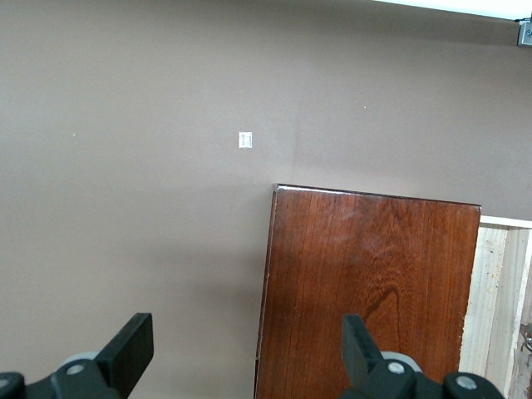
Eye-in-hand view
For the fingertips to be even with the box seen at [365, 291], the arm must advance 23.0cm.
The box is positioned to the gripper's right.
